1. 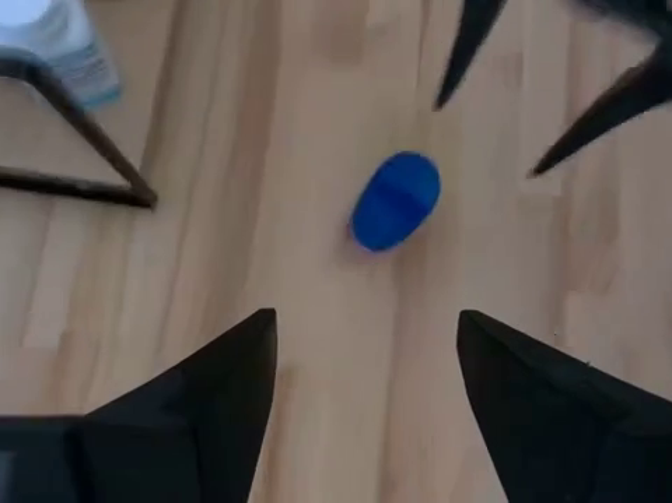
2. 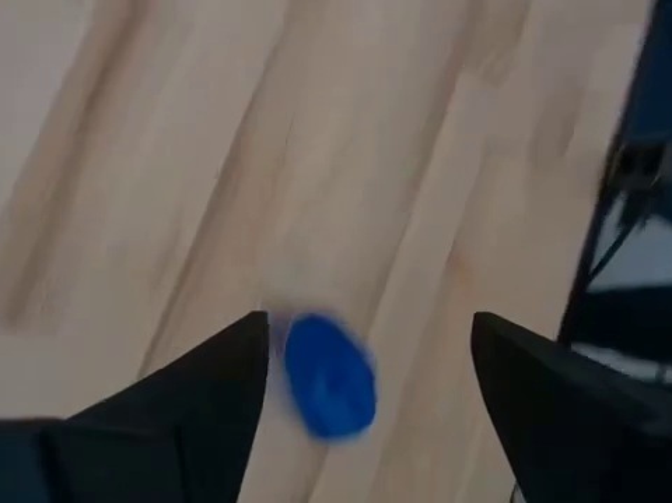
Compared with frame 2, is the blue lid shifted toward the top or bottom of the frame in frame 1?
top
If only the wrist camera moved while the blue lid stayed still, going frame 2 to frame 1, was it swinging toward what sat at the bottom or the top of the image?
the bottom
